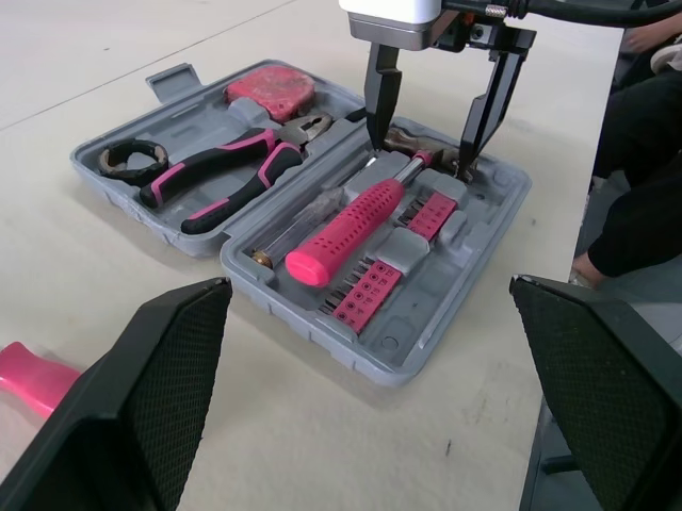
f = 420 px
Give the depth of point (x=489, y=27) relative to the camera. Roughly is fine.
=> 22 cm
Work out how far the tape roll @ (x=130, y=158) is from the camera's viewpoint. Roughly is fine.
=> 28 cm
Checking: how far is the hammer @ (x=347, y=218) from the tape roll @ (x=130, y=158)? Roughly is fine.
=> 16 cm
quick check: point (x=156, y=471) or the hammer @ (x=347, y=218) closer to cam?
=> point (x=156, y=471)
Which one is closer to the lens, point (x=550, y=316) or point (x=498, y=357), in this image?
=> point (x=550, y=316)
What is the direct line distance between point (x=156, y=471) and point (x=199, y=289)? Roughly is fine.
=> 3 cm
